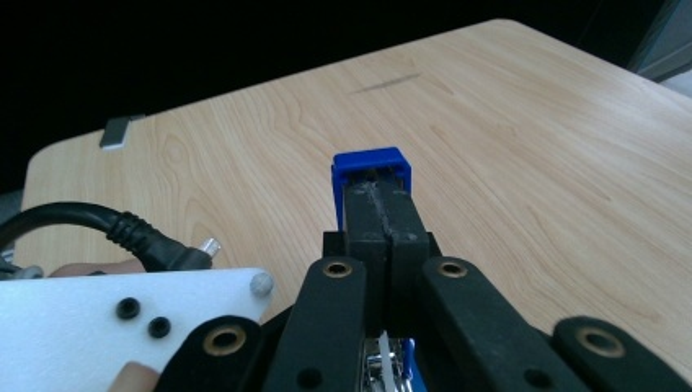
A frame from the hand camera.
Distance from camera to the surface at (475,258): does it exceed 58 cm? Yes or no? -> no
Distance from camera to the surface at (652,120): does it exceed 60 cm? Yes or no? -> no
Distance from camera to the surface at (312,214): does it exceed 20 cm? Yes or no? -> yes
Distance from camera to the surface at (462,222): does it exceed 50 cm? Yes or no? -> no
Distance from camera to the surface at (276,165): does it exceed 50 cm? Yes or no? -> no
